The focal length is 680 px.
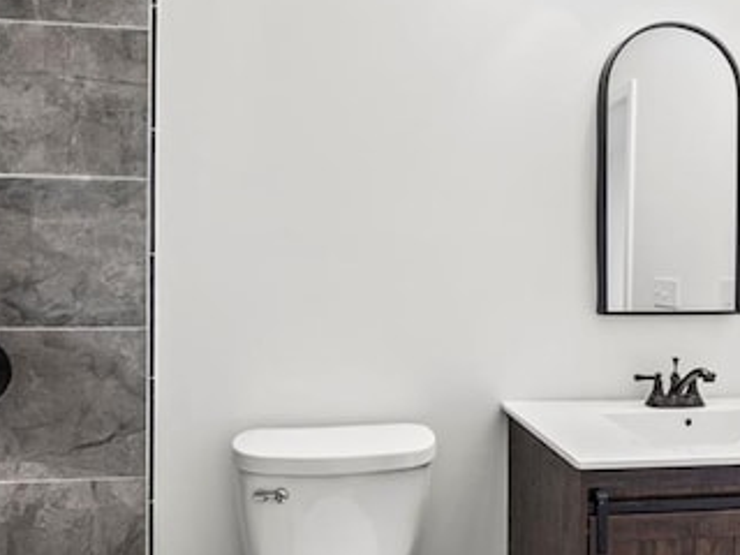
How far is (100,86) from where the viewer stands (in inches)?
64.8

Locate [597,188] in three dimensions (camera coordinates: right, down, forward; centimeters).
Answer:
(61, -24, 179)

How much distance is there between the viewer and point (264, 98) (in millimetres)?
1708

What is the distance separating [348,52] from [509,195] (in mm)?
557

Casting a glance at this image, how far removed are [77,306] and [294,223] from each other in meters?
0.55

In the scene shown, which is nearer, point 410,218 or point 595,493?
point 595,493

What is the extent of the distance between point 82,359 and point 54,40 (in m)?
0.76

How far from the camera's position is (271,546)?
59.0 inches

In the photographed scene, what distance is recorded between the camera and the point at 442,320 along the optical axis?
5.77ft

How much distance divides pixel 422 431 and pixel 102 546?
812mm

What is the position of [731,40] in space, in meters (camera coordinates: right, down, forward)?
(1.00, -0.66, 1.84)

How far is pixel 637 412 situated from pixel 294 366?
0.86 metres

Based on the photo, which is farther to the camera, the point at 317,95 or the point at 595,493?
the point at 317,95

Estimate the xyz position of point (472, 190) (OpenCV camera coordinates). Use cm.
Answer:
(27, -23, 177)

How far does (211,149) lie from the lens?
66.7 inches

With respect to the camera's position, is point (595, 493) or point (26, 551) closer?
point (595, 493)

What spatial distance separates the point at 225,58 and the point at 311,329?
2.31 ft

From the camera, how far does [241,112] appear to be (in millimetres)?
1702

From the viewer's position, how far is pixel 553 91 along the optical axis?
1.79 m

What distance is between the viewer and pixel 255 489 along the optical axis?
1.50 meters

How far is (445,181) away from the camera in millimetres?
1759
